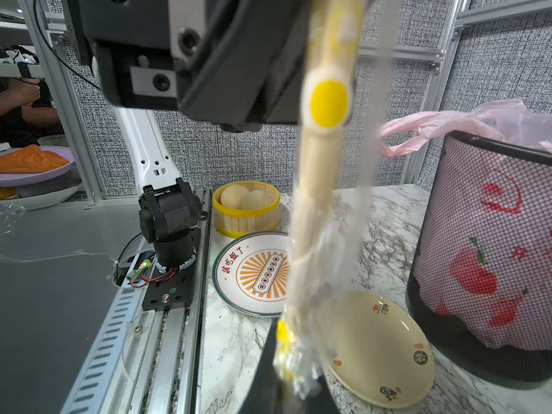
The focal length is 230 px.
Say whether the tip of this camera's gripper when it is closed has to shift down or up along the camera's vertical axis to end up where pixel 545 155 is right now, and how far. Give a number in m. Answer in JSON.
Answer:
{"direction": "up", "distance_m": 0.087}

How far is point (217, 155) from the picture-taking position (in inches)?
28.60

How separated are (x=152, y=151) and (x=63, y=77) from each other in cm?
40.9

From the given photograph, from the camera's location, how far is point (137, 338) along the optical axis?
342 millimetres

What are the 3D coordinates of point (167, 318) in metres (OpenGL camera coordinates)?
(-0.167, -0.160, -0.373)

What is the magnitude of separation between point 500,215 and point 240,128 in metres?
0.272

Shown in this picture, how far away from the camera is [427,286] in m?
0.328

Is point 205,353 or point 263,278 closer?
point 205,353

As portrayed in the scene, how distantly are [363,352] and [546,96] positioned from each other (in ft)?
2.227

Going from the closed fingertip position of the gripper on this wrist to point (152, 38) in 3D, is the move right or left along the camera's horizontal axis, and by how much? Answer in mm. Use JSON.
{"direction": "left", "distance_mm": 53}

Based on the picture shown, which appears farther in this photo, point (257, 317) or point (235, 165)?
point (235, 165)

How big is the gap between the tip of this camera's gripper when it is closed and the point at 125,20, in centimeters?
12.8

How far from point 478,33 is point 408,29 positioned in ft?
0.641

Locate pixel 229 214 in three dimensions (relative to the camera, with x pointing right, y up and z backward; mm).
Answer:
(-102, -13, -521)

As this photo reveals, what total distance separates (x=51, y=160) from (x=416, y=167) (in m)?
1.139

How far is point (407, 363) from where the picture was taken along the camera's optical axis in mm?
301

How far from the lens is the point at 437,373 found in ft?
0.972

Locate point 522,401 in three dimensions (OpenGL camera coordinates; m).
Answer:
(0.299, -0.219, -0.269)

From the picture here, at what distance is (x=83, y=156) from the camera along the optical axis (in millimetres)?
631

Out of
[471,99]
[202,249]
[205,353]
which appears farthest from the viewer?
[471,99]

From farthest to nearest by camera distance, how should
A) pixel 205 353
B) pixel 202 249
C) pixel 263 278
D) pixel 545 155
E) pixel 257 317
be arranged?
pixel 202 249 → pixel 263 278 → pixel 257 317 → pixel 205 353 → pixel 545 155

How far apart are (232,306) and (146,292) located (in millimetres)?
155

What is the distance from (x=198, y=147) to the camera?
2.317ft

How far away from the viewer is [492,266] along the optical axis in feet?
0.781

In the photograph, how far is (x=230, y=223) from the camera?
529 millimetres

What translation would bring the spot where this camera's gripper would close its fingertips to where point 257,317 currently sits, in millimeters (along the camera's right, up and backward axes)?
(-34, -112, -271)

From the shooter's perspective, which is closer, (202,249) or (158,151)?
(158,151)
